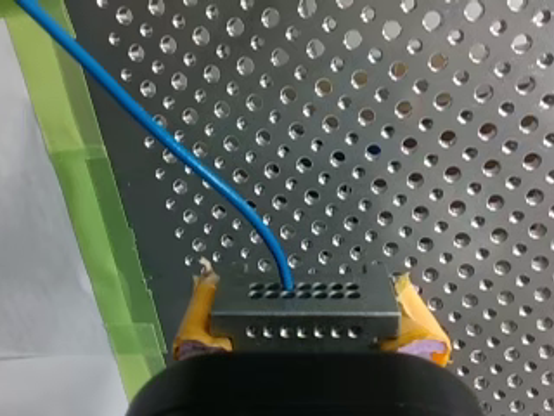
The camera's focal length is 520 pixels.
Which is nearer in depth, point (141, 307) or point (139, 101)? Tell me briefly.

Point (139, 101), it seems.

Looking at this photo, what's the depth of the counter located at (485, 174)? Answer in a sentence.

The counter located at (485, 174) sits about 0.282 m away.

Judge whether point (35, 361) lies more than 0.2 m away from the camera.

yes

How far does the camera sit from point (295, 144)? Tell me briefly.

Looks like 0.299 m.

Identify whichever of point (96, 30) and point (77, 281) lies farther from the camera. Tell me briefly.

point (77, 281)

Length of the straight line joining the counter located at (485, 174) and point (96, 30)? Answer in a sentence.

They're about 0.231 m apart.

Distance from point (295, 144) to point (141, 307)? Tell me briefly.

approx 0.163 m

In this picture, how far from the camera is point (206, 215)? Tell me briefly.

0.328 m or so.

